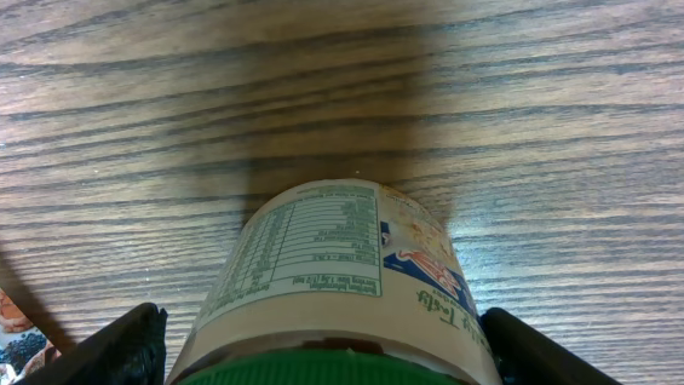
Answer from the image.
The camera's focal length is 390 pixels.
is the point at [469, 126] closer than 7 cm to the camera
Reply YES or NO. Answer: NO
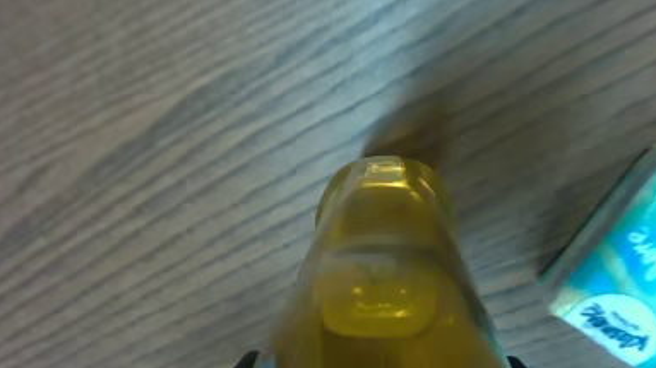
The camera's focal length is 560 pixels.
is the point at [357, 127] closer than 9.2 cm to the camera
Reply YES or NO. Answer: NO
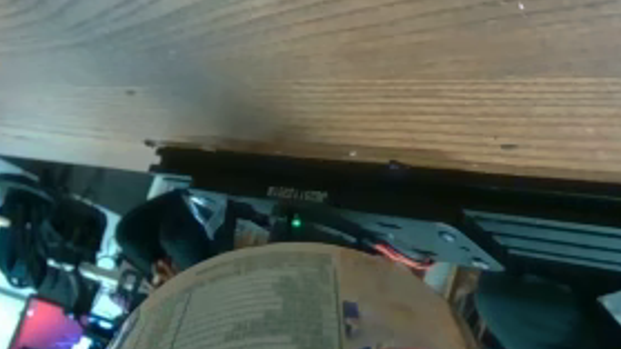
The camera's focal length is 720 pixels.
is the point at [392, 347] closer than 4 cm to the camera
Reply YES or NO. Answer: NO
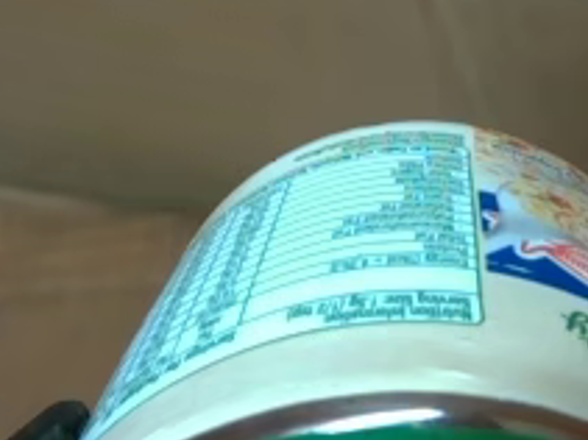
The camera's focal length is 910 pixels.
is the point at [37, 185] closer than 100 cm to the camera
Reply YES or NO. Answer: YES
